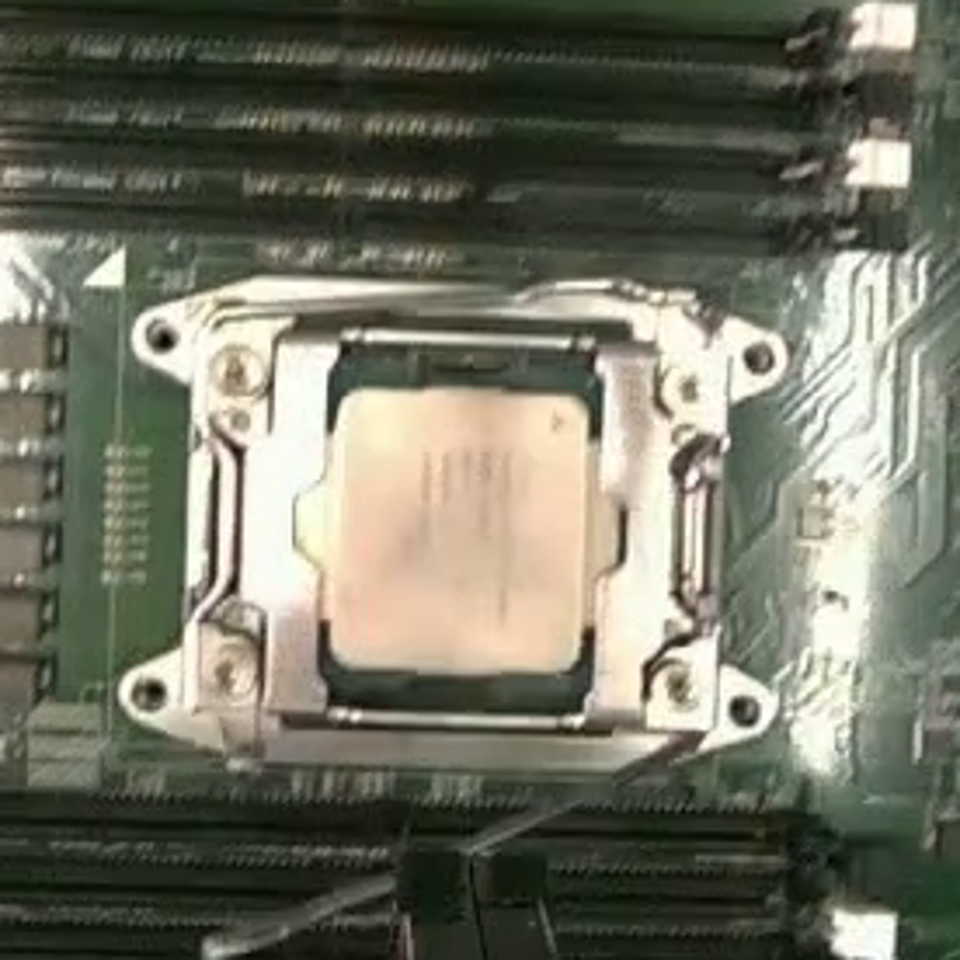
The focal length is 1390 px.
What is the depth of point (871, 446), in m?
0.221
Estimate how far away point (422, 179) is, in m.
0.216
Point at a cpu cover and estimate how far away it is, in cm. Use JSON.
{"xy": [662, 544], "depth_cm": 21.3}
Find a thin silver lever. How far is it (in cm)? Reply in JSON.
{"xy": [234, 944], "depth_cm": 20.7}
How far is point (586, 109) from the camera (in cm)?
21.7
